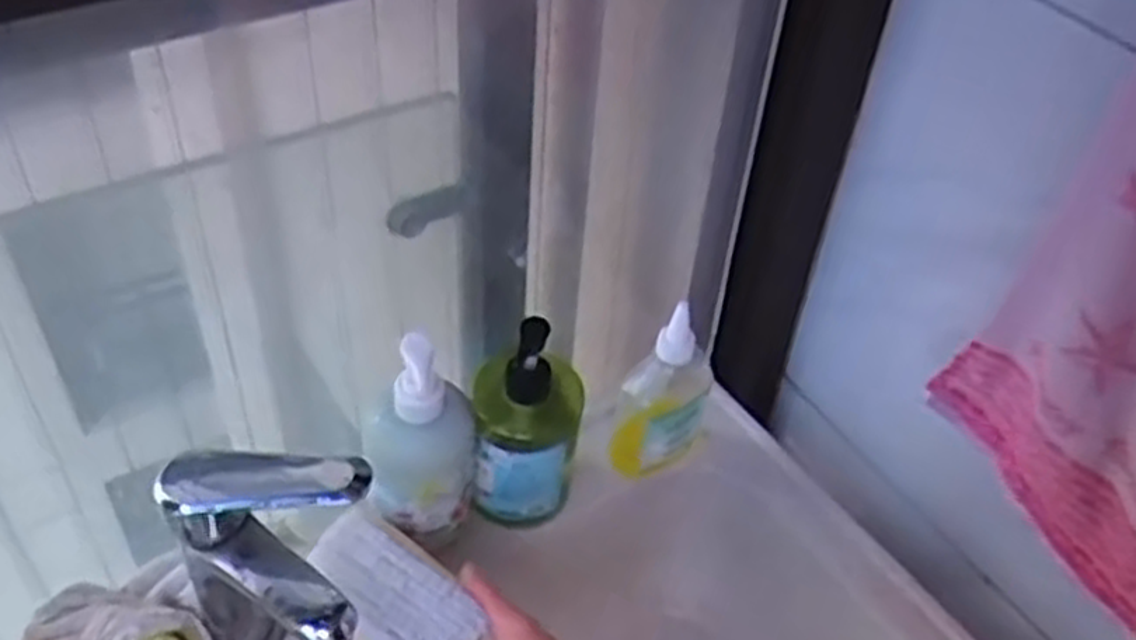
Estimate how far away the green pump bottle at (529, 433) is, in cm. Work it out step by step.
Opposite edges: (528, 316), (528, 524)
Actual size ≈ 14.1 cm
Size in pixels = 524 - 316 = 208 px
Focal length ≈ 1060 px
Distance from the camera = focal length × actual size / size in pixels = 1060 × 14.1 / 208 = 71.9 cm
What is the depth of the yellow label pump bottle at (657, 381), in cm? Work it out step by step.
Opposite edges: (685, 300), (638, 477)
Actual size ≈ 13.3 cm
Size in pixels = √((685 - 638)² + (477 - 300)²) = 183 px
Distance from the camera = focal length × actual size / size in pixels = 1060 × 13.3 / 183 = 77.0 cm
